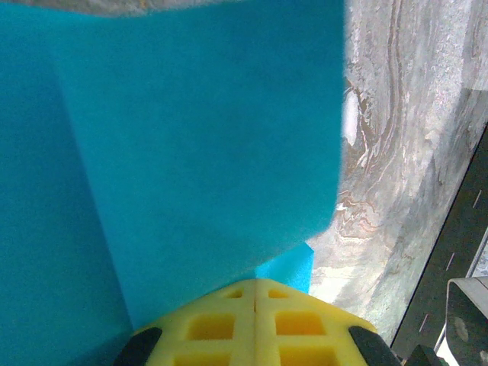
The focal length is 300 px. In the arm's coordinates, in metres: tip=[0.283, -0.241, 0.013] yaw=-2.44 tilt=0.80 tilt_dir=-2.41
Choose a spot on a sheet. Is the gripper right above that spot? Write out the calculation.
Sheet: at (199, 152)
Going straight down, the gripper lands at: (247, 292)
Gap right in the image ≈ -0.015 m
Gap up in the image ≈ 0.051 m
Image right, in the arm's axes = (cos(yaw), sin(yaw)) = (cos(-2.44), sin(-2.44)) = (-0.764, -0.645)
Image up, in the arm's axes = (-sin(yaw), cos(yaw)) = (0.645, -0.764)
Move = gap right × image right + gap up × image up = -0.015 × (-0.764, -0.645) + 0.051 × (0.645, -0.764) = (0.044, -0.029) m
New position = tip + move = (0.283, -0.241) + (0.044, -0.029) = (0.327, -0.270) m
Length of the move = √(0.044² + (-0.029)²) = 0.053 m
Lined up (within 0.02 m)? 0.053 ≥ 0.02, so no
